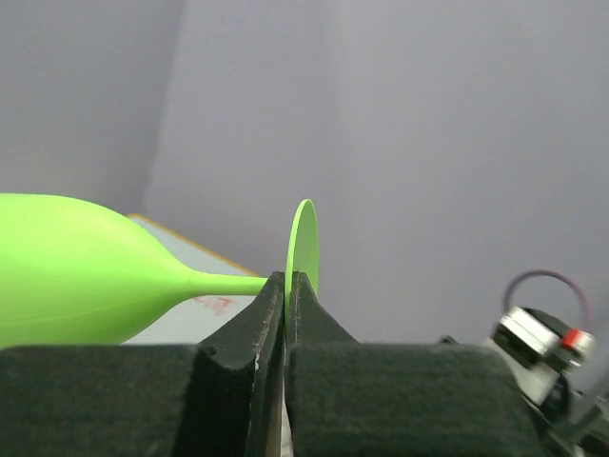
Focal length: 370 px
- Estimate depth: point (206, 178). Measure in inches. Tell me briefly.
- 33.7 inches.
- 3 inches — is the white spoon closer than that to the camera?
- No white spoon in view, so I can't say.
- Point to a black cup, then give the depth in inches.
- This photo doesn't show any black cup.
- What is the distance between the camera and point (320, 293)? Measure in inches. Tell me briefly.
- 33.1 inches.
